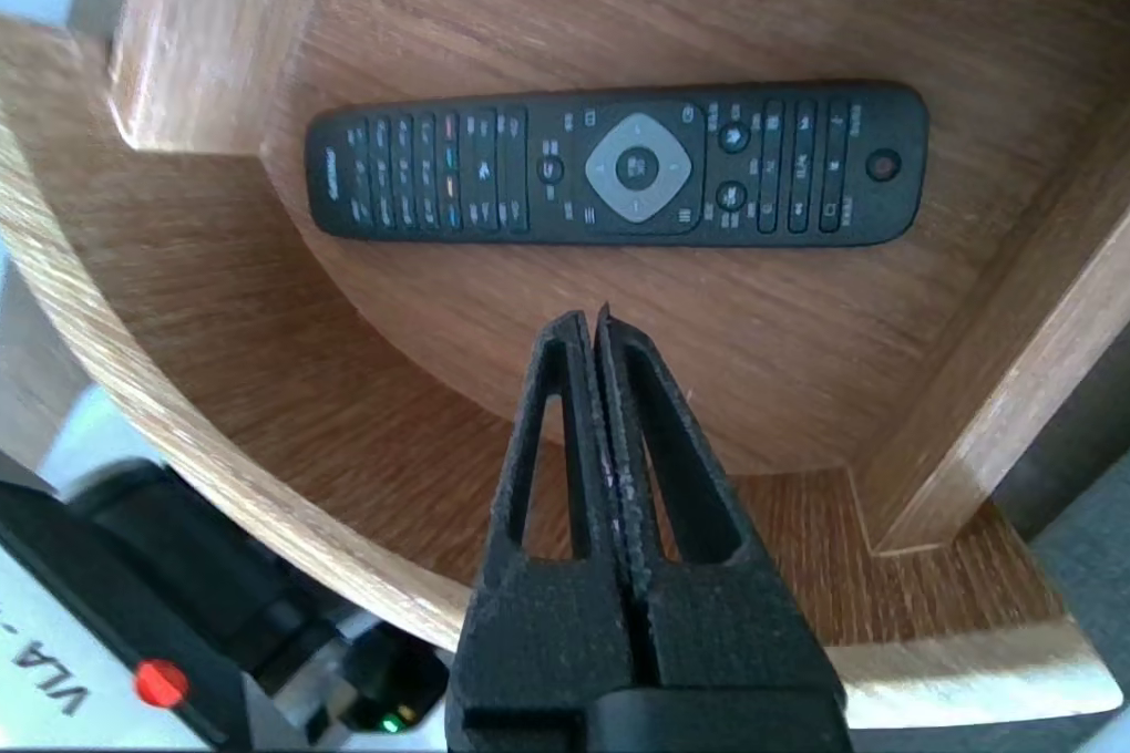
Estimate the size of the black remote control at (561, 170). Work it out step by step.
Actual size ≈ 21.1 cm
Opposite edges: (308, 176), (924, 162)
Size in pixels = √((924 - 308)² + (176 - 162)²) = 616 px
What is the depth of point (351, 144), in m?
0.267
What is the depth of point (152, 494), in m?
0.406
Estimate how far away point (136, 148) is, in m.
0.248
